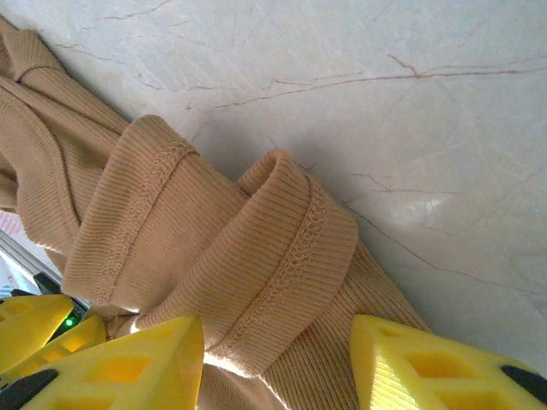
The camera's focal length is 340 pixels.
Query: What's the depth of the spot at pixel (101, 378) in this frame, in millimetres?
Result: roughly 68 mm
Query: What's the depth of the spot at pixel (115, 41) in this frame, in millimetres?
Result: roughly 123 mm
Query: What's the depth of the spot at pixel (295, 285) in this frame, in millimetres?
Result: roughly 89 mm
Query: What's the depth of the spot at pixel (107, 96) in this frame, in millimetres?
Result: roughly 143 mm
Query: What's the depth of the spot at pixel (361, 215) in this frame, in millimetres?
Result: roughly 97 mm
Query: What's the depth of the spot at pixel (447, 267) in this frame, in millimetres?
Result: roughly 89 mm
